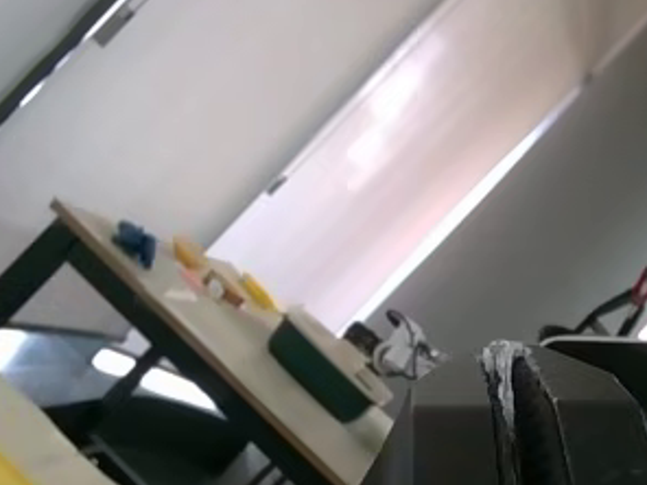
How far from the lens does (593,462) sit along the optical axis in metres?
0.07

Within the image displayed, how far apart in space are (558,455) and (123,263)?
4.751 ft

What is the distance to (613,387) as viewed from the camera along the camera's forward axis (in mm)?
78

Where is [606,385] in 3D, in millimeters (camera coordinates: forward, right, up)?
(79, 27, -13)

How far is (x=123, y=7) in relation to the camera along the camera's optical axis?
55.20 inches

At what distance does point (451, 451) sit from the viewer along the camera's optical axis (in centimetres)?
7.1

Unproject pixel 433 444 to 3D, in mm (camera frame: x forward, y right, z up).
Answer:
(72, 9, -17)

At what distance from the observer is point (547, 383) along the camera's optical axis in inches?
3.16

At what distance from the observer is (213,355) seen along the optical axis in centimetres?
143.5

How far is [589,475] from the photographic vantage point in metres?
0.07

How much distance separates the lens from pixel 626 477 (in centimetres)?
6.5
